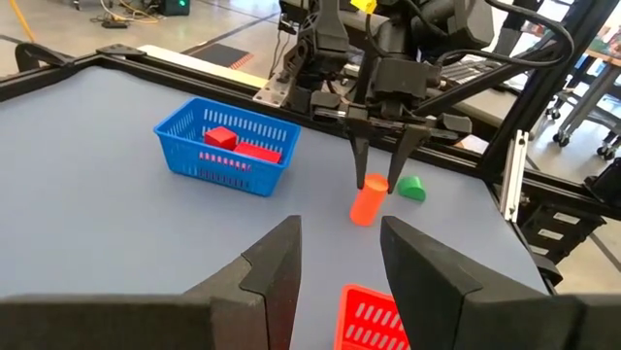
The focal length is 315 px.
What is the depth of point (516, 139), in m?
0.523
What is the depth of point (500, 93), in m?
0.848
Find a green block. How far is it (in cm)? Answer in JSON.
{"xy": [411, 188], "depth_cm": 45.9}
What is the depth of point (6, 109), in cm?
40.1
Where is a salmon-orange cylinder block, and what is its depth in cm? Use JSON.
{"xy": [369, 202], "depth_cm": 37.5}
